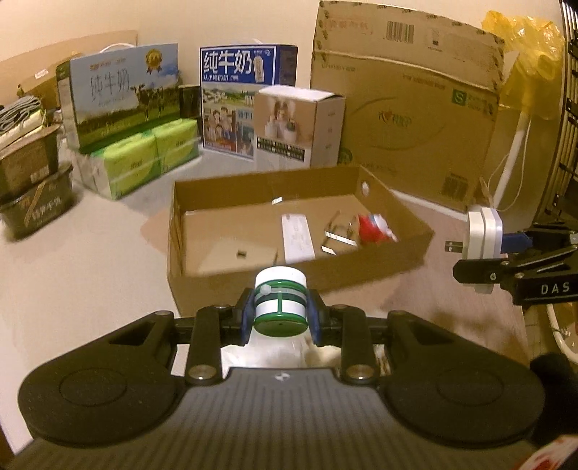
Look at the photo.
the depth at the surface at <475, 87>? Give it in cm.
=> 35.8 cm
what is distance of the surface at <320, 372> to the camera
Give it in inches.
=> 2.4 in
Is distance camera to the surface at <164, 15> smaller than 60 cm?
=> no
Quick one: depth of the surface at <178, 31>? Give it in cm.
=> 117.2 cm
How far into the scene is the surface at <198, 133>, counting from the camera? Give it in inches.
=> 24.0 in
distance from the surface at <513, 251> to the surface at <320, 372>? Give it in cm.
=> 24.4 cm
